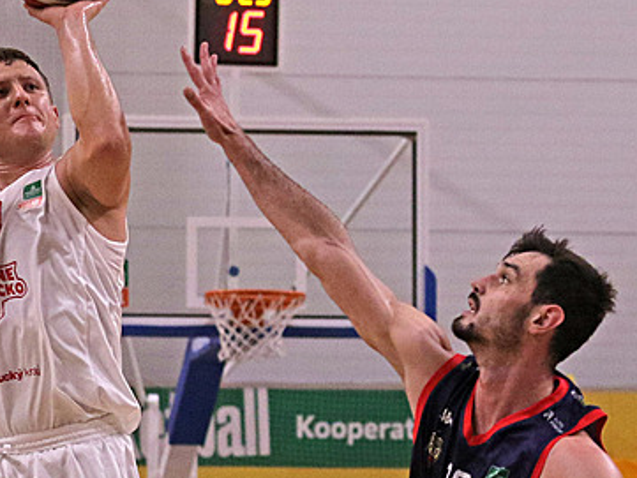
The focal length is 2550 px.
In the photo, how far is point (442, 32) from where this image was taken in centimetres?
2371

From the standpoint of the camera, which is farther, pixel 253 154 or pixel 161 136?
pixel 161 136

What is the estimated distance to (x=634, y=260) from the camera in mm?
23309

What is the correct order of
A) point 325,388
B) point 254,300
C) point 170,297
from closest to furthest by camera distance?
1. point 254,300
2. point 170,297
3. point 325,388

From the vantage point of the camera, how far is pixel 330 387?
22.3m

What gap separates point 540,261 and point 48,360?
5.18ft

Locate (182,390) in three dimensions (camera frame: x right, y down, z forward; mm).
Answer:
(-842, 941, 15790)

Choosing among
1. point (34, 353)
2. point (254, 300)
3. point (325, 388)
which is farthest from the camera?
point (325, 388)

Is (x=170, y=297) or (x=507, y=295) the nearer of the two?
(x=507, y=295)

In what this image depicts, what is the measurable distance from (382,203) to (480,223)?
1119mm

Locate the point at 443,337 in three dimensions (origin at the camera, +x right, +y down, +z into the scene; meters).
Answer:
(0.39, 0.31, 7.91)

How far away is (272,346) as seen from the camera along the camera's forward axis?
573 inches

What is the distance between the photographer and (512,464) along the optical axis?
694cm

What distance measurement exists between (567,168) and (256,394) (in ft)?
12.5

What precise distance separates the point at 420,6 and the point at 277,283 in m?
4.11

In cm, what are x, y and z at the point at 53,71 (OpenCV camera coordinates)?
(-236, -150, 2270)

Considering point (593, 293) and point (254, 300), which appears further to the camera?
point (254, 300)

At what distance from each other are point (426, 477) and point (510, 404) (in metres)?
0.34

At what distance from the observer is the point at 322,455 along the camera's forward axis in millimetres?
21717

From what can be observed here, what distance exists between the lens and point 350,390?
22.2 meters

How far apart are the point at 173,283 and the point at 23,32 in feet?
9.77

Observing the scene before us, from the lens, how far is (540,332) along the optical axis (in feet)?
24.4

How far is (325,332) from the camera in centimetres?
1549
